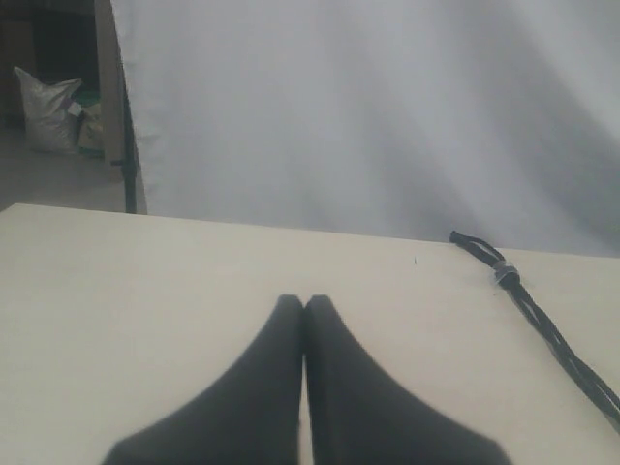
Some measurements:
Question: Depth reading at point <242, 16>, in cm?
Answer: 86.1

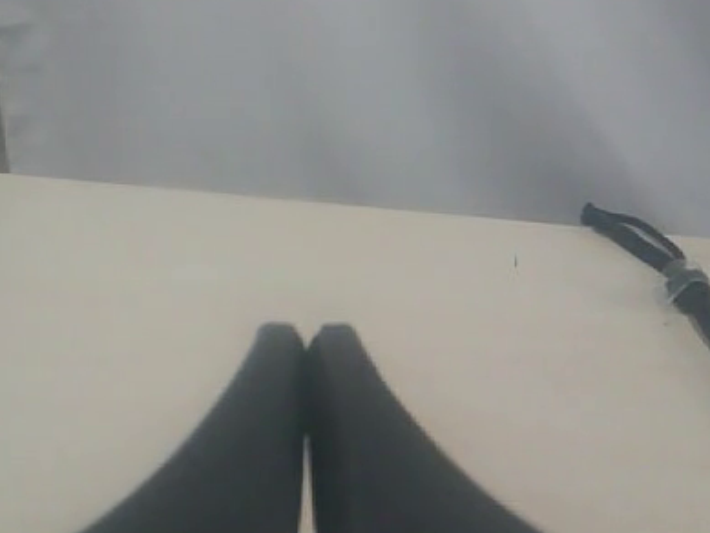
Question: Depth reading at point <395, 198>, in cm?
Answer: 98.0

